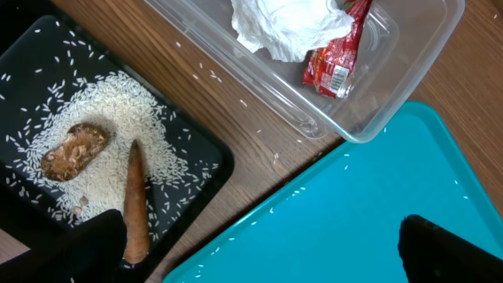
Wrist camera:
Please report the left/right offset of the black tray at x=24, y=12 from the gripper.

left by 24.3 centimeters

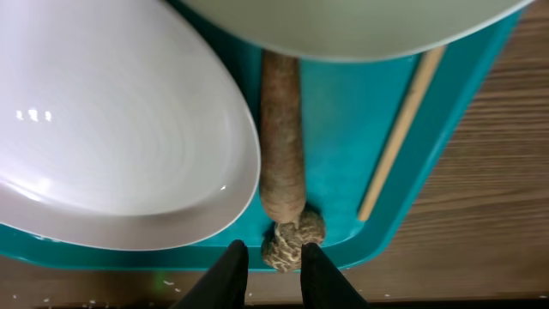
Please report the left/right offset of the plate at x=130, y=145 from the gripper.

left by 8.0 centimeters

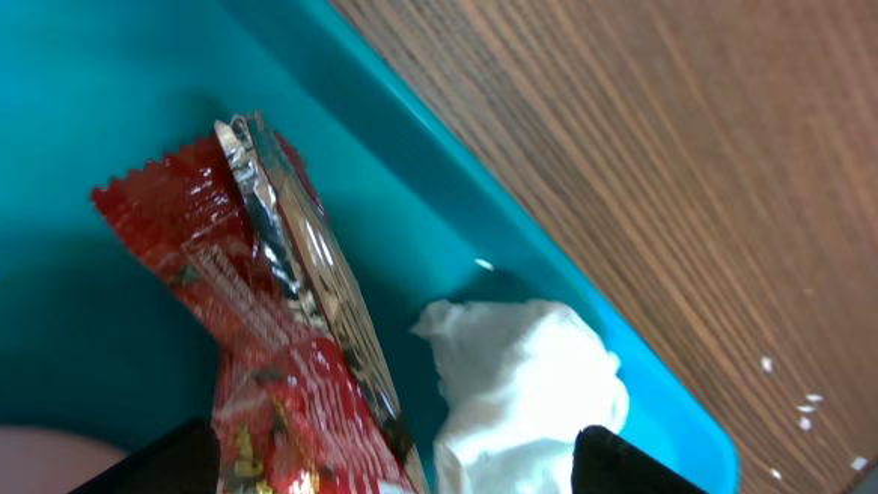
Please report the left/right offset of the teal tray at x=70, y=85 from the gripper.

left by 6.8 centimeters

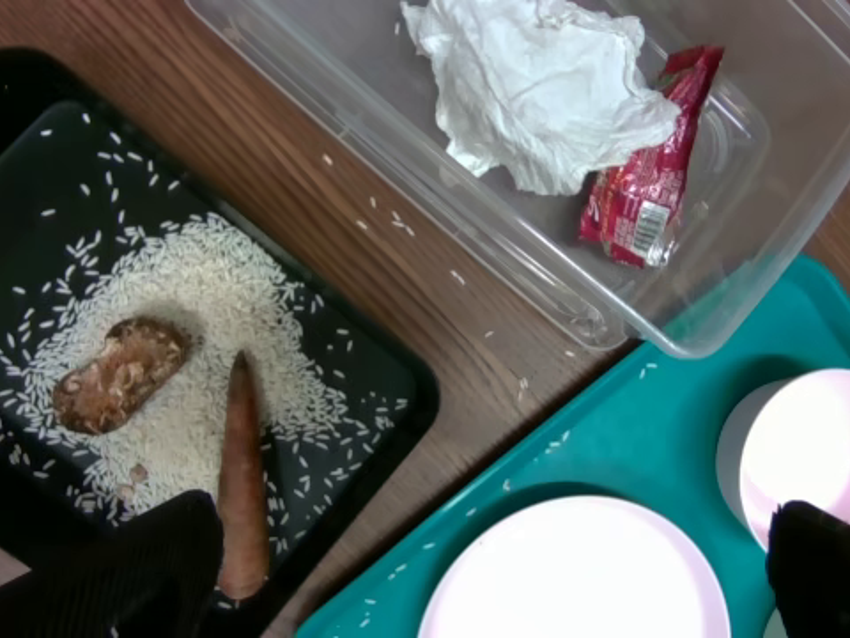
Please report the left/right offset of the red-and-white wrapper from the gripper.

right by 7.7 centimeters

